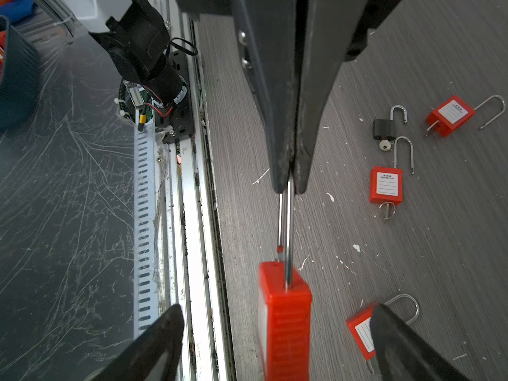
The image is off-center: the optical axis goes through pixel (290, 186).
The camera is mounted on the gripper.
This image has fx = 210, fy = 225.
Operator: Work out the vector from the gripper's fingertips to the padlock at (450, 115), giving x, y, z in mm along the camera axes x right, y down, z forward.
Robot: (249, -153, 215)
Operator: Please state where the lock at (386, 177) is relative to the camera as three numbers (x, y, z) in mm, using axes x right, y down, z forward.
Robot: (149, -18, 297)
